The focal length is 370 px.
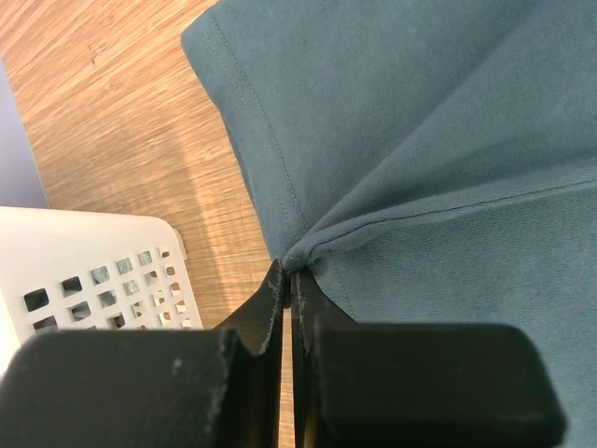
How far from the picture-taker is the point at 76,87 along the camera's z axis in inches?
9.32

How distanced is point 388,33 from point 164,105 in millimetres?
126

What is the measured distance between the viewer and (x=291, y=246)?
16.8 cm

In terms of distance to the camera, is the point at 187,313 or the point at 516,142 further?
the point at 187,313

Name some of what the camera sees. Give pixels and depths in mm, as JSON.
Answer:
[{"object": "white basket", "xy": [84, 271], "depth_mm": 148}]

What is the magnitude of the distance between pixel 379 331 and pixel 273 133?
5.52 inches

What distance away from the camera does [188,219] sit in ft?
0.69

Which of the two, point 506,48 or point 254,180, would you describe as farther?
point 254,180

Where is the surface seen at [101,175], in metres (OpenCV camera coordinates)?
(-0.133, -0.034, 0.243)

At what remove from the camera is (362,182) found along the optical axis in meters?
0.15

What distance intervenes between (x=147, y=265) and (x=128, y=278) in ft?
0.05

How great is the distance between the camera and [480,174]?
12.5 centimetres

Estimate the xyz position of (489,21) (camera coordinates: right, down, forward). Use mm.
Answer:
(61, -66, 116)

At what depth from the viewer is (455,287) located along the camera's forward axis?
0.453 feet

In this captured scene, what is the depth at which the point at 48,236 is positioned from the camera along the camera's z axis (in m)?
0.14

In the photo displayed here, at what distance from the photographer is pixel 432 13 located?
12.3 cm

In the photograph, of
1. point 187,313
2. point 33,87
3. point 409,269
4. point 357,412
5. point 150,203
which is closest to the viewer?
point 357,412

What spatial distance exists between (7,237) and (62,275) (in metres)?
0.02
